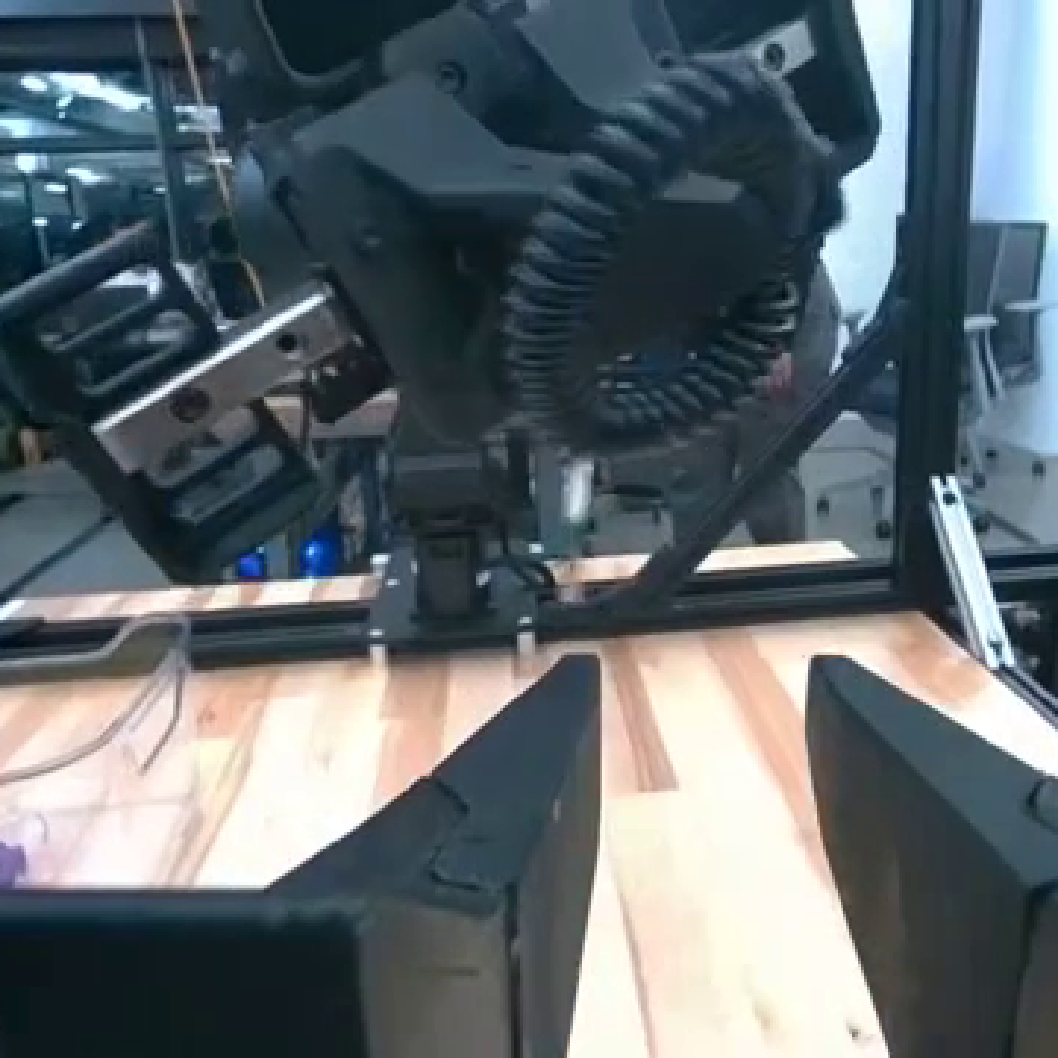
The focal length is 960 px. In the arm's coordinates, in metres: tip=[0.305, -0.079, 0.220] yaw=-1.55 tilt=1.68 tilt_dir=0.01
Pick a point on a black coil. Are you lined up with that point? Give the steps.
Black coil: pixel (712, 121)
Spot straight below the gripper: below the picture
Gap right in the picture ≈ 0.004 m
Gap up in the picture ≈ 0.015 m
Picture right, in the arm's axes = (cos(yaw), sin(yaw)) = (cos(-1.55), sin(-1.55)) = (0.021, -1.000)
Picture up, in the arm's axes = (-sin(yaw), cos(yaw)) = (1.000, 0.021)
Move = gap right × picture right + gap up × picture up = 0.004 × (0.021, -1.000) + 0.015 × (1.000, 0.021) = (0.015, -0.004) m
Target = tip + move = (0.305, -0.079) + (0.015, -0.004) = (0.320, -0.083) m
Distance to move = √(0.015² + (-0.004)²) = 0.016 m
Lined up (within 0.02 m)? 0.016 < 0.02, so yes
